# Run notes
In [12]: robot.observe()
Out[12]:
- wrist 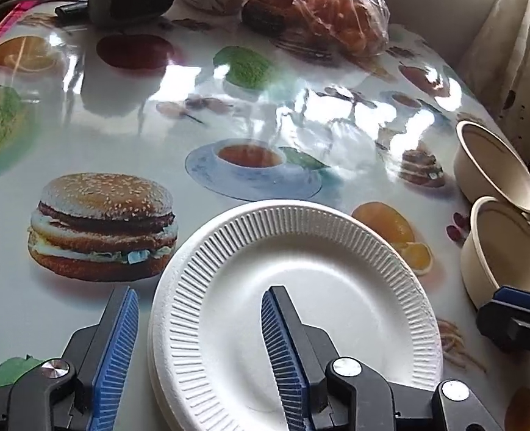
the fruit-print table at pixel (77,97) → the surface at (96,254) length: 0.155 m
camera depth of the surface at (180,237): 0.233 m
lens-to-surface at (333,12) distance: 0.470 m
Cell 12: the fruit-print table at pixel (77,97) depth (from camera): 0.278 m
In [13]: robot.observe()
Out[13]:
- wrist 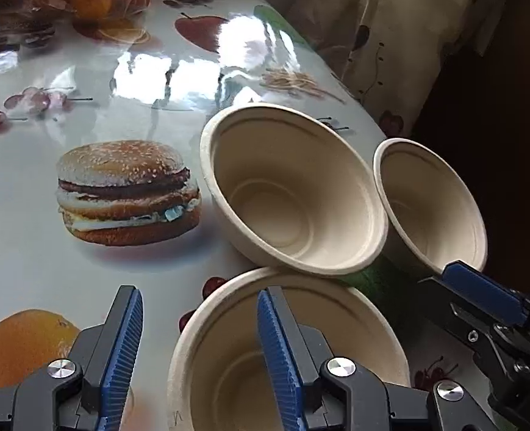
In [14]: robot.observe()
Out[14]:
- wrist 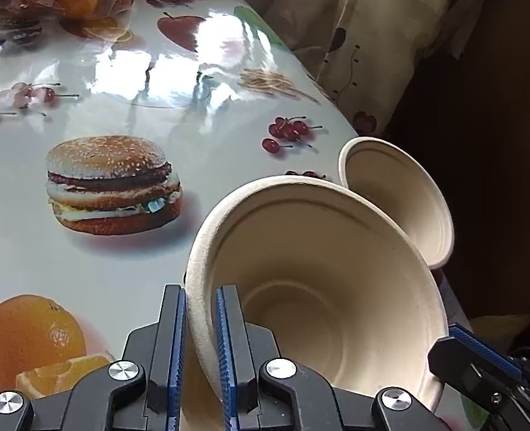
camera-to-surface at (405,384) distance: 0.156 m
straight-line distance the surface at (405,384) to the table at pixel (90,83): 0.309 m
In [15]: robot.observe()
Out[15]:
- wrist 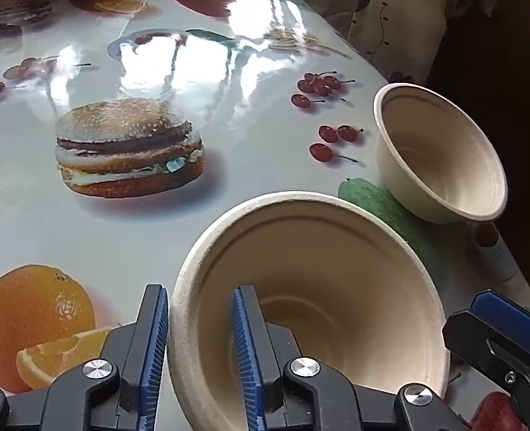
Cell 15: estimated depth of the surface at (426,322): 0.166 m
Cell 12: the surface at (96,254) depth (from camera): 0.205 m
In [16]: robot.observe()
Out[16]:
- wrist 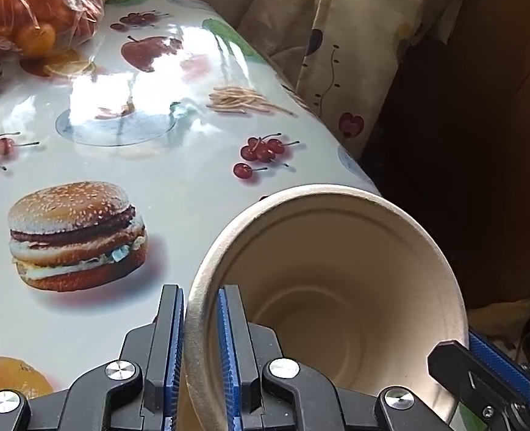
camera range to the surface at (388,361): 0.174 m
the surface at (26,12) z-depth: 0.264 m
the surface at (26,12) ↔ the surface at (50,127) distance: 0.130 m
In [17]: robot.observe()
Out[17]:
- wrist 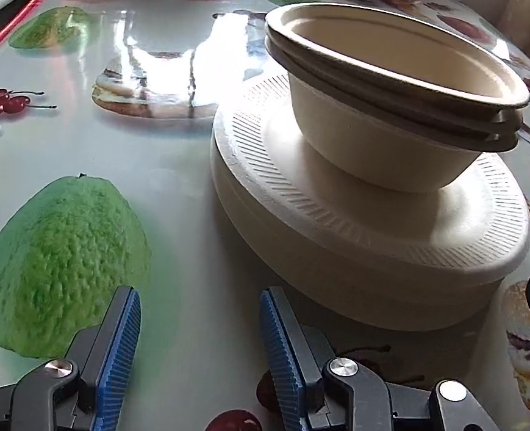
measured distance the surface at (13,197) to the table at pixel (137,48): 0.159 m
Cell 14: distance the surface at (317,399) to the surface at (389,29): 0.579 m
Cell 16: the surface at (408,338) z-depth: 0.171 m
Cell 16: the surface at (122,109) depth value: 0.312 m
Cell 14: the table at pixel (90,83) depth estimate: 0.276 m
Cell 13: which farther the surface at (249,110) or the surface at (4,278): The surface at (249,110)
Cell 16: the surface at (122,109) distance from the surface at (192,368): 0.268 m
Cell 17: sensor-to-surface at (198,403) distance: 0.115 m
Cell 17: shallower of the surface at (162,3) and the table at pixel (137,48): The table at pixel (137,48)
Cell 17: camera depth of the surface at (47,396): 0.063 m
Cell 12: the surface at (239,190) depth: 0.271 m
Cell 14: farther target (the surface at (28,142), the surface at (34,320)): The surface at (28,142)
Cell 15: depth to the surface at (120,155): 0.214 m
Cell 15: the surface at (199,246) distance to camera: 0.140 m
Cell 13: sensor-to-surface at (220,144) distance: 0.229 m
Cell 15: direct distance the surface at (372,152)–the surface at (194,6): 0.240 m
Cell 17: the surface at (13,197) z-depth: 0.149 m
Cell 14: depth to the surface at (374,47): 0.537 m
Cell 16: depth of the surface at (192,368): 0.114 m
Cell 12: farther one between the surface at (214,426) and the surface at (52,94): The surface at (52,94)
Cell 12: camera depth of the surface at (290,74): 0.405 m
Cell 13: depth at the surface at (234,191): 0.257 m
